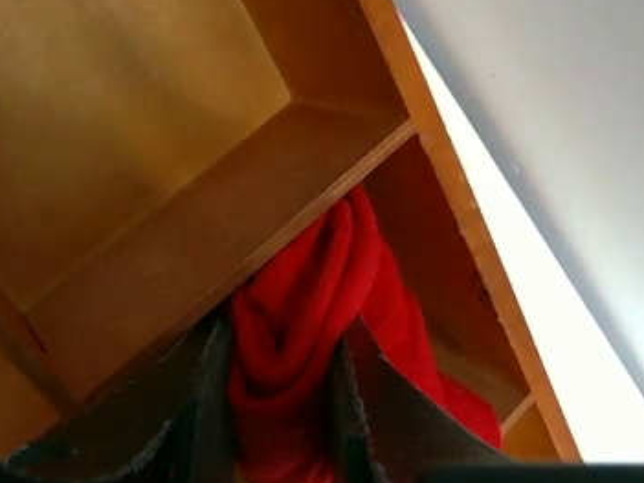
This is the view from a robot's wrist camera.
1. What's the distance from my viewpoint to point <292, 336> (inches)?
about 5.0 inches
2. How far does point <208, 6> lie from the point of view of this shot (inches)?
about 6.2 inches
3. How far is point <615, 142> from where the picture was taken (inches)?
about 7.6 inches
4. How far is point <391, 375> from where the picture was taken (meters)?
about 0.102 meters
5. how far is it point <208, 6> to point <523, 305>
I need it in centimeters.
about 15.3 centimeters
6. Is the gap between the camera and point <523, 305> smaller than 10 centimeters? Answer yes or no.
no
